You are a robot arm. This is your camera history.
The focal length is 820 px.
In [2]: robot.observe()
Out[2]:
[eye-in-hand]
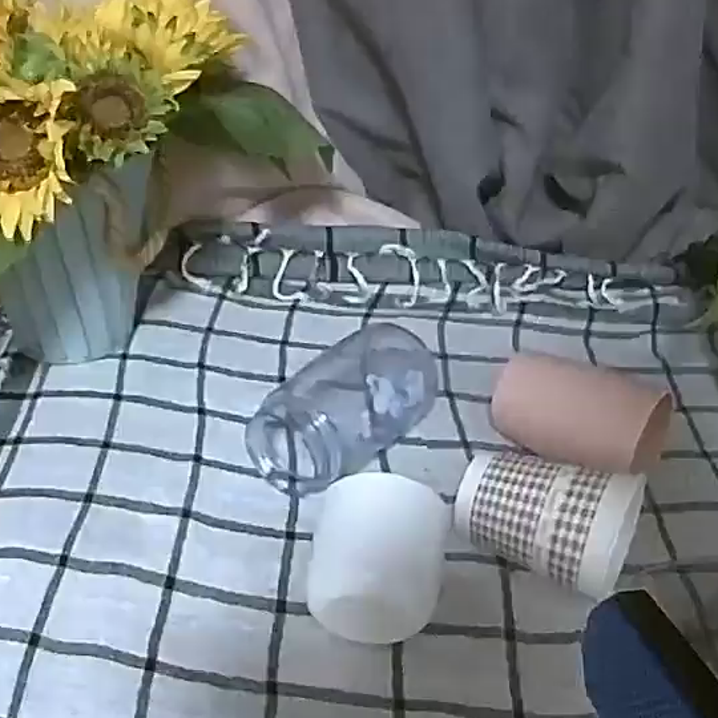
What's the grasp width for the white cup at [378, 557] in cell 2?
approx. 6.4 cm
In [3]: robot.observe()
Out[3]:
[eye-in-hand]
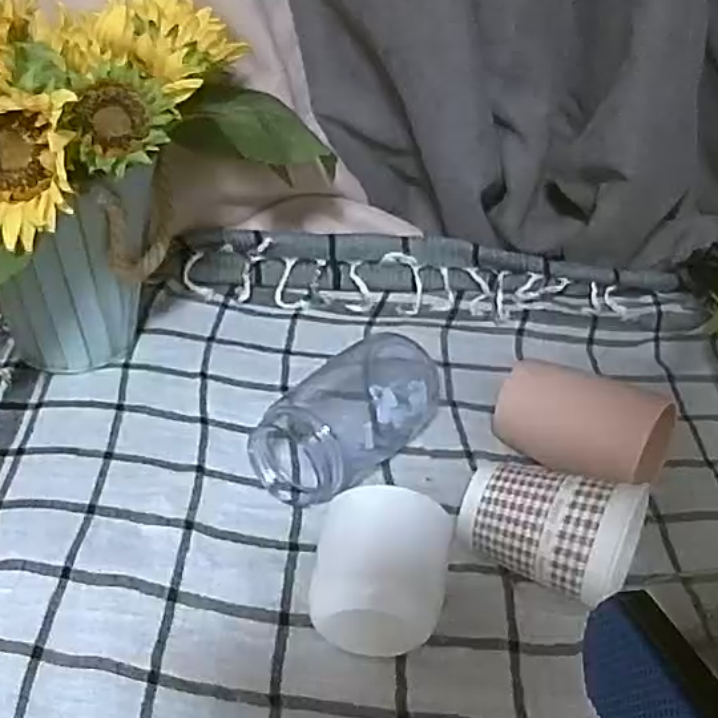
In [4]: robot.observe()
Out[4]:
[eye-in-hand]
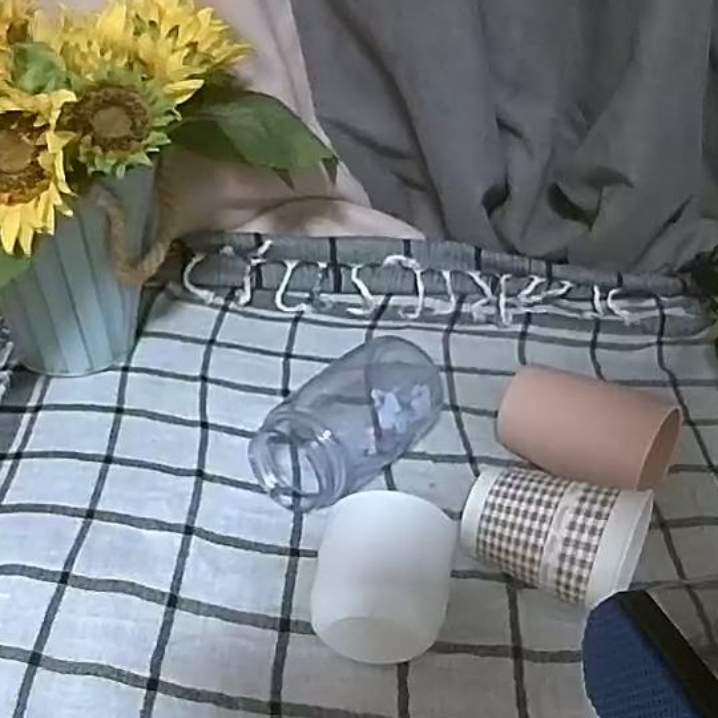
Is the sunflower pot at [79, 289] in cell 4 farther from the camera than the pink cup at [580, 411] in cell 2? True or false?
true
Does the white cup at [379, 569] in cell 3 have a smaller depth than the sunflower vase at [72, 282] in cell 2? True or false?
true
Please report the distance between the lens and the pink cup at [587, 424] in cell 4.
approx. 45.1 cm
